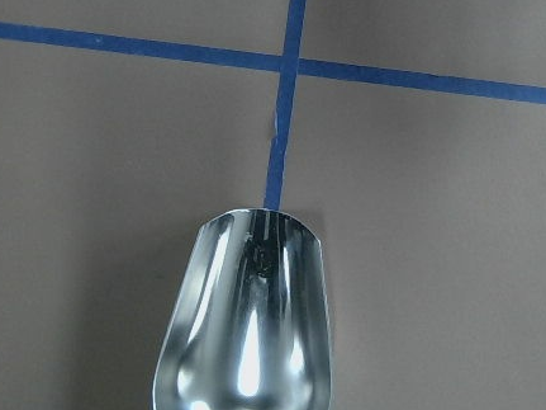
depth reading for pixel [100, 47] - 36.1 centimeters.
estimated depth of pixel [109, 85] - 36.2 centimeters.
depth at pixel [75, 192] - 36.5 centimeters.
spatial distance pixel [109, 85] to pixel [100, 47] - 2.4 centimeters.
pixel [508, 145] distance from viewpoint - 34.8 centimeters.
measured depth of pixel [204, 191] - 36.0 centimeters.
pixel [463, 127] observed depth - 34.9 centimeters.
